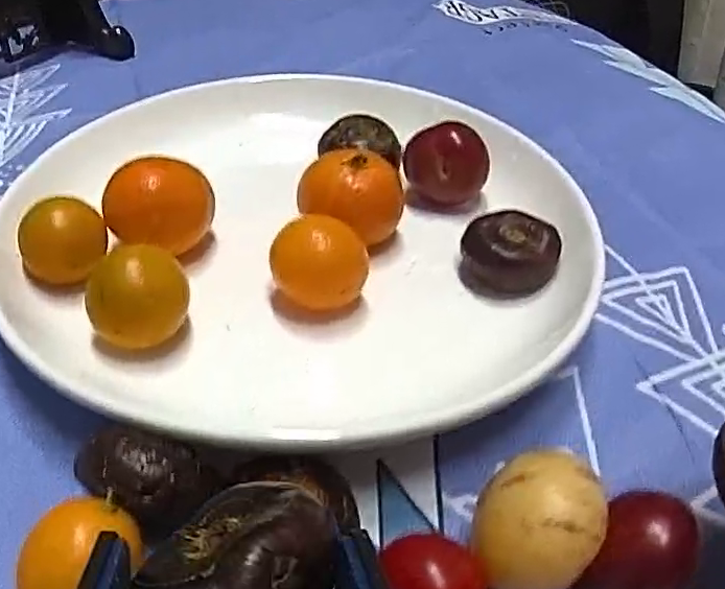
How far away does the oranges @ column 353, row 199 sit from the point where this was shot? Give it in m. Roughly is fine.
0.25 m
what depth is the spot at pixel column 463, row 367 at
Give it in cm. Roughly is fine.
23 cm
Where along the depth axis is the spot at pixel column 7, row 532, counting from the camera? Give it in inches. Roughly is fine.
7 in
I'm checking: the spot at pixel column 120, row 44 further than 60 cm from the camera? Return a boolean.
False
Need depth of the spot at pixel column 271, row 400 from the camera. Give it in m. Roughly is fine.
0.21 m
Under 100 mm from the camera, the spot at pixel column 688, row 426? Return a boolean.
False
